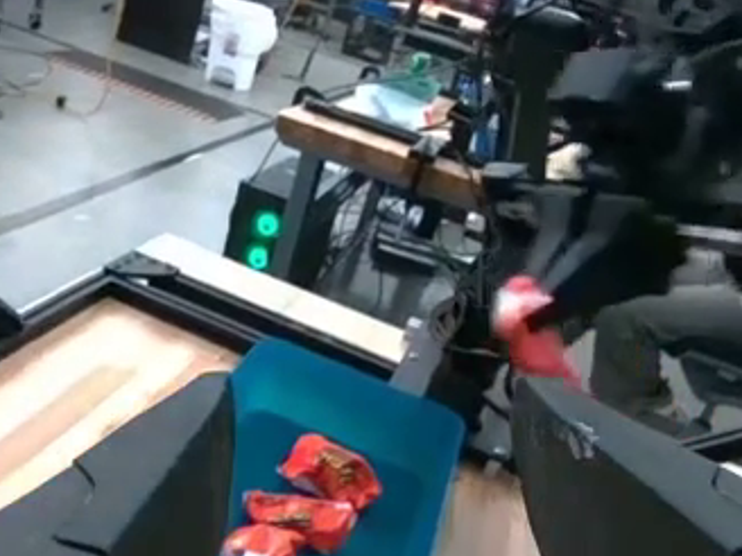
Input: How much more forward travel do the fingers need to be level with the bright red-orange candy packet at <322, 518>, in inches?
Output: 13.1 in
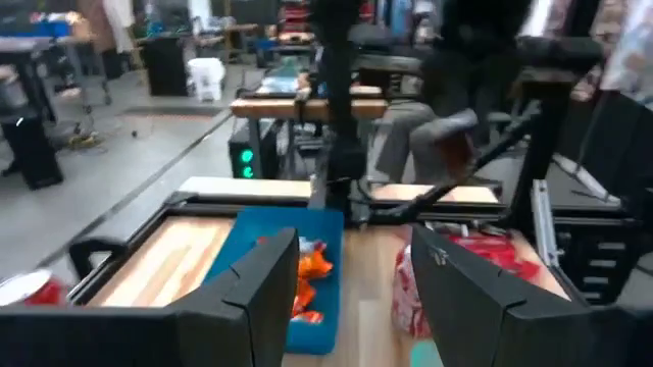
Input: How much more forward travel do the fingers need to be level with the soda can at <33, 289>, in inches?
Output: 7.7 in
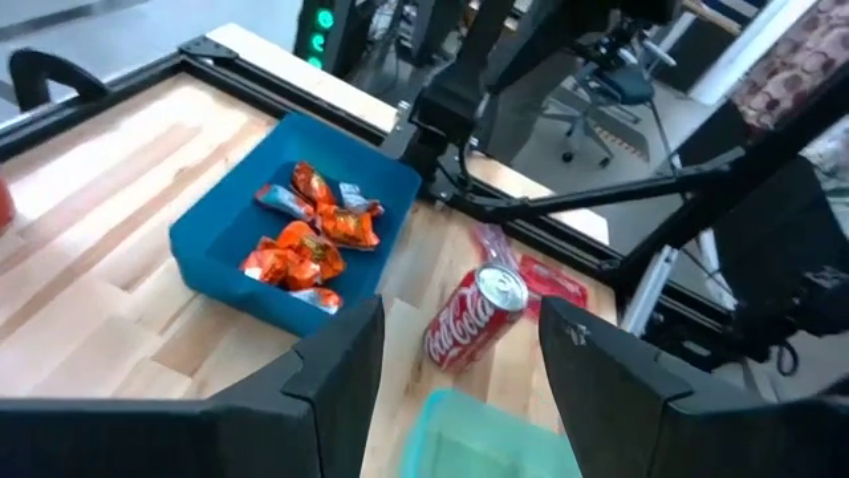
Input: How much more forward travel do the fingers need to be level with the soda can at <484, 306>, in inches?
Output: 9.7 in
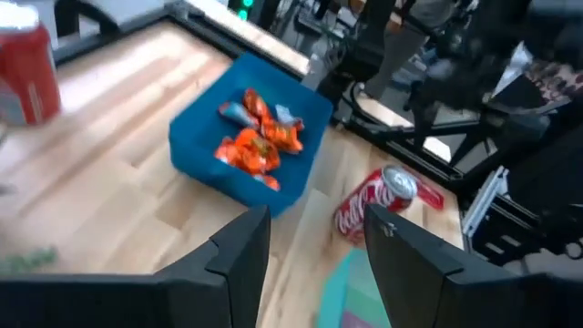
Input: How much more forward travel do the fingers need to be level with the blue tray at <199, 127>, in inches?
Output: 13.8 in
